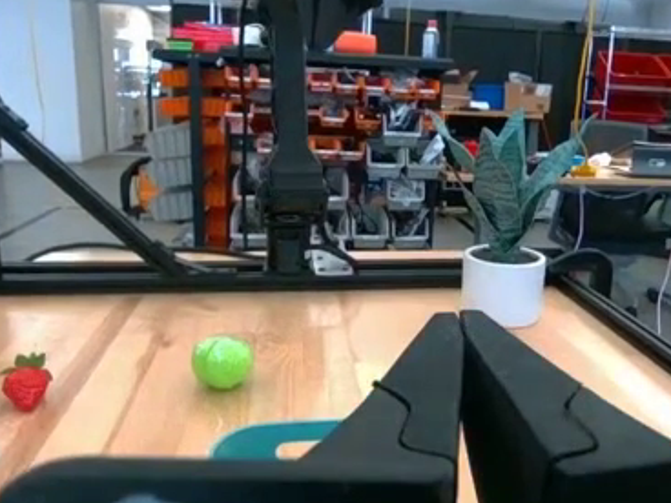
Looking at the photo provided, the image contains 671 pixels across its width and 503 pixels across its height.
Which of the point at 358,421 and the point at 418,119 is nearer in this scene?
the point at 358,421

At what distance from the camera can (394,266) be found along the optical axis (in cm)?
81.7

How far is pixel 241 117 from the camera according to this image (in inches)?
96.53

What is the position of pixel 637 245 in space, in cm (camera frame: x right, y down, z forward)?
(163.4, -3.3, 301.9)

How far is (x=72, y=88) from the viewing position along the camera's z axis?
521.5 centimetres

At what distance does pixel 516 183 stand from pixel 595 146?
2721 millimetres

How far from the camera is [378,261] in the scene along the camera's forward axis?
0.831 meters

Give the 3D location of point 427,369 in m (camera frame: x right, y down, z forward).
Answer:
(0.012, 0.016, 0.078)

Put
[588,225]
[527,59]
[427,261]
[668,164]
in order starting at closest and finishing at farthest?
1. [427,261]
2. [668,164]
3. [588,225]
4. [527,59]

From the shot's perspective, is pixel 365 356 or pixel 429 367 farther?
pixel 365 356

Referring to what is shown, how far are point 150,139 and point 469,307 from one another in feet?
7.949

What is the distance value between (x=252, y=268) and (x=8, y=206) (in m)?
4.146

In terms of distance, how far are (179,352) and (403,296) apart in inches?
11.33

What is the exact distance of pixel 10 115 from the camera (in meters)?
0.691

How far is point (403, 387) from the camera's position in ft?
0.239

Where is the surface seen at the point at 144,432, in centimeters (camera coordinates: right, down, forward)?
(-14.0, 13.5, 46.1)

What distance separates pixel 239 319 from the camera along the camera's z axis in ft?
2.217

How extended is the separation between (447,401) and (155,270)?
2.440 feet

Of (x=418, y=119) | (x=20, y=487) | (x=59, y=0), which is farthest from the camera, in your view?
(x=59, y=0)

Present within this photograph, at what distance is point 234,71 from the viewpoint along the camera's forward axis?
2448 millimetres

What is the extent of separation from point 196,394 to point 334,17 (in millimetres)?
326

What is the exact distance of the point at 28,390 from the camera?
1.621ft
